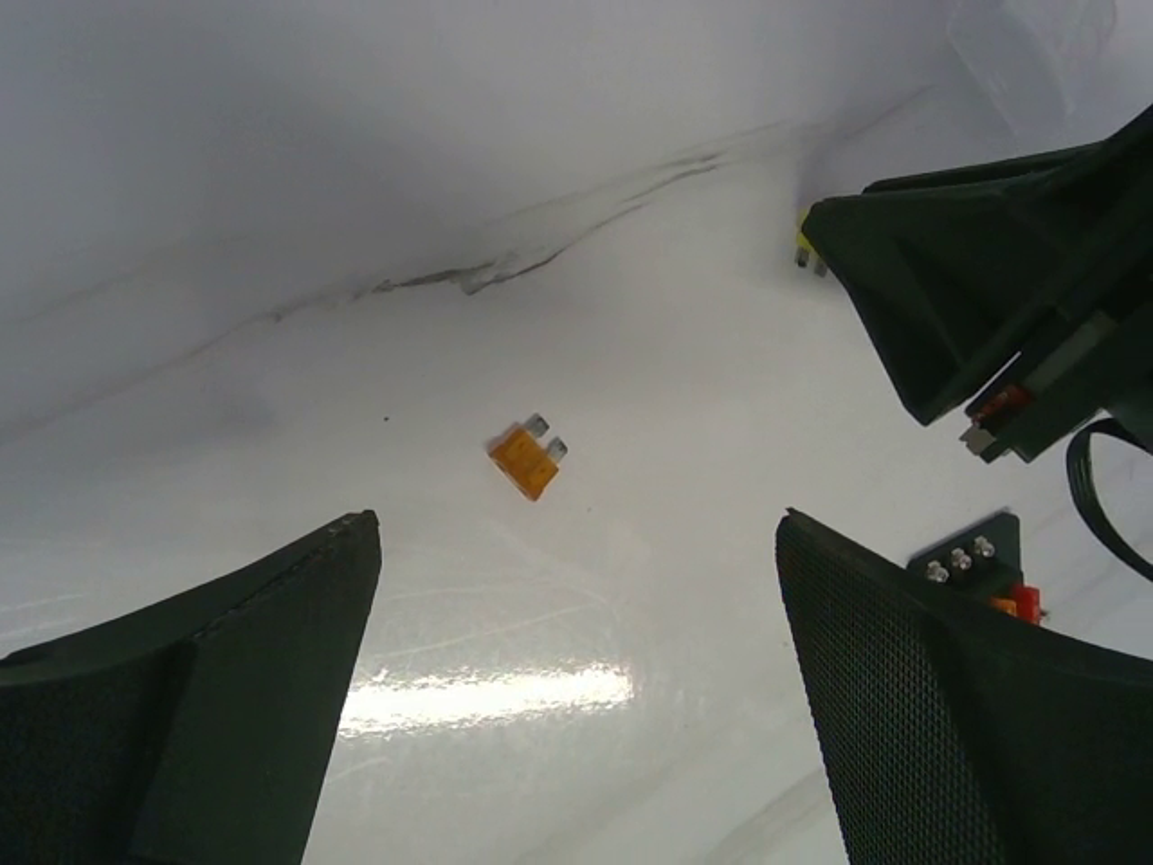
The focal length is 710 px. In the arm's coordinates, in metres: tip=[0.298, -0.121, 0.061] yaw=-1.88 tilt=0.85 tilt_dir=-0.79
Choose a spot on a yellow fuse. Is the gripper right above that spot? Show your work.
Yellow fuse: at (530, 464)
Spot straight below the gripper: (462, 474)
Error right in the picture ≈ 0.020 m
Error up in the picture ≈ 0.001 m
Picture right, in the arm's axes = (cos(yaw), sin(yaw)) = (cos(-1.88), sin(-1.88)) = (-0.304, -0.953)
Picture up, in the arm's axes = (-sin(yaw), cos(yaw)) = (0.953, -0.304)
Move = error right · picture right + error up · picture up = 0.020 · (-0.304, -0.953) + 0.001 · (0.953, -0.304) = (-0.005, -0.019) m
Target = tip + move = (0.298, -0.121) + (-0.005, -0.019) = (0.293, -0.140) m
Length of the move = √((-0.005)² + (-0.019)²) = 0.01965 m
Lined up (within 0.02 m)? 0.01965 < 0.02, so yes
